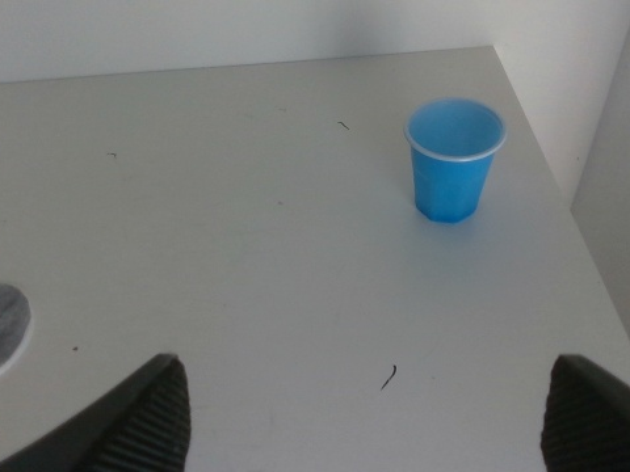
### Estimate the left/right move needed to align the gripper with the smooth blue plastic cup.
From here, 84 millimetres to the right.

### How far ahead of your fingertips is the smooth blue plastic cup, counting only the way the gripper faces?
Approximately 360 millimetres.

